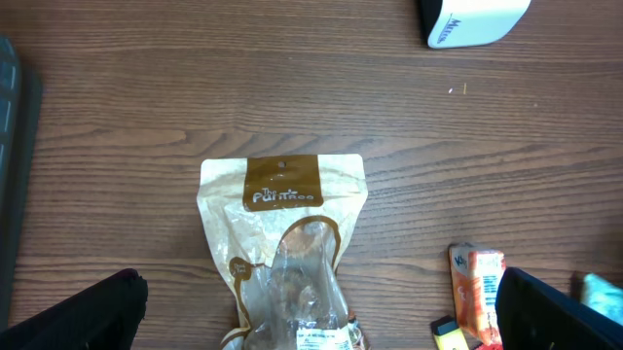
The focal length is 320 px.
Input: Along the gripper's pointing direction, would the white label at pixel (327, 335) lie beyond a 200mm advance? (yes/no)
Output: no
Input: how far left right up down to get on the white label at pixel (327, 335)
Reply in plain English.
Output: Adjust 13mm right and 163mm down.
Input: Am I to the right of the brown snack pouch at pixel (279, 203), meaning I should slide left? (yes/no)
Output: yes
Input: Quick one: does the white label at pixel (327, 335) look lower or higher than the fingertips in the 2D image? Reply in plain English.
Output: In the 2D image, the white label at pixel (327, 335) appears lower than the fingertips.
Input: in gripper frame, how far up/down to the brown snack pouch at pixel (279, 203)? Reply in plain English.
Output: It's 70mm down.
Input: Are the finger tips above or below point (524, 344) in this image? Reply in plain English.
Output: The finger tips appear above point (524, 344) in the image.
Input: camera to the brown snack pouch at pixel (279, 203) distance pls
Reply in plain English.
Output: About 272mm.
